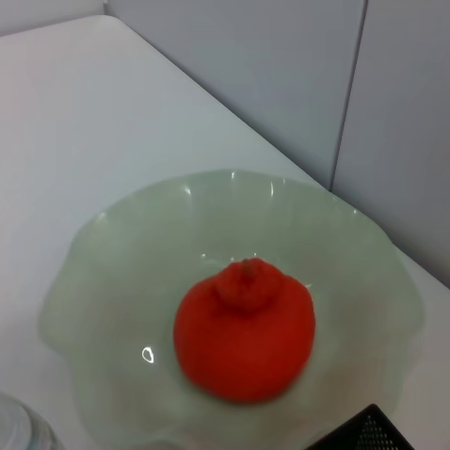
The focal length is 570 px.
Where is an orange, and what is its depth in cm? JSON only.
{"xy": [245, 329], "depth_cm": 31.8}
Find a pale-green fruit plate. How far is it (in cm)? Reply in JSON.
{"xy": [120, 254], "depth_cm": 37.4}
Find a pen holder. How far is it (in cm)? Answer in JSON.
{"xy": [365, 435], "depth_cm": 22.8}
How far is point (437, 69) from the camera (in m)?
0.354
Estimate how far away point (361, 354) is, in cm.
36.2
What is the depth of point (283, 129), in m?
0.516
